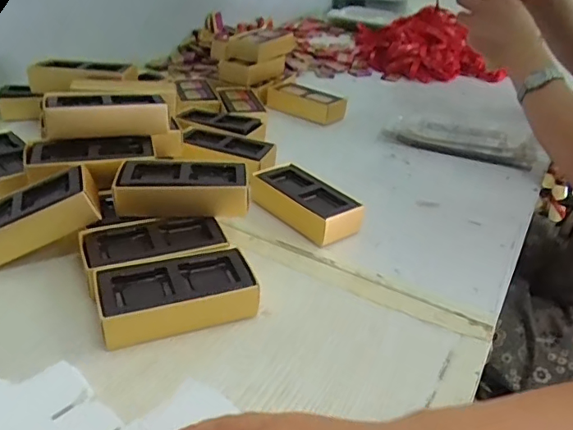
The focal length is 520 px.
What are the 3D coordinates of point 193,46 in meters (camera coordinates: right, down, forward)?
(-0.186, -0.336, 1.036)

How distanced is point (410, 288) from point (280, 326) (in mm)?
123

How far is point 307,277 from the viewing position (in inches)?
18.12

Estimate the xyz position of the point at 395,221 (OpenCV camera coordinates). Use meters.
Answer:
(0.120, 0.008, 0.571)

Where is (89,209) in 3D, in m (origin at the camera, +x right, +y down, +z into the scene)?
(-0.162, -0.004, 0.428)

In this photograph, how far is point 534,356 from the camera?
70.9cm

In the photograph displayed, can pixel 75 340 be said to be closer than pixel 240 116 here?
Yes

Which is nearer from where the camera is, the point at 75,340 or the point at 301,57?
the point at 75,340

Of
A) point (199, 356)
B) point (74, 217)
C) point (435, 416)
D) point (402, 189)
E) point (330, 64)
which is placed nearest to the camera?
point (435, 416)

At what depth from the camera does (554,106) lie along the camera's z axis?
634mm

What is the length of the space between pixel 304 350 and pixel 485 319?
15.5 cm

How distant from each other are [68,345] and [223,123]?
360 mm

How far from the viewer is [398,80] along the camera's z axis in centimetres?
103.0

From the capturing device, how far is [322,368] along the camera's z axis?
0.371 meters

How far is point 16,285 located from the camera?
0.417m

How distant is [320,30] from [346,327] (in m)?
1.187

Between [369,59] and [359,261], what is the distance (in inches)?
29.34

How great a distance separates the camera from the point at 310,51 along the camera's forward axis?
44.65 inches

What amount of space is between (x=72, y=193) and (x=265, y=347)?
20.0 centimetres

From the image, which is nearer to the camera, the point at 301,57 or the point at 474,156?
the point at 474,156

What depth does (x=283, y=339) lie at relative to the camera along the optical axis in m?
0.394

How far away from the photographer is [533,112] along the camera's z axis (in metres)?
0.656

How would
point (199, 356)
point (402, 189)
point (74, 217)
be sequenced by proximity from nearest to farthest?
1. point (199, 356)
2. point (74, 217)
3. point (402, 189)
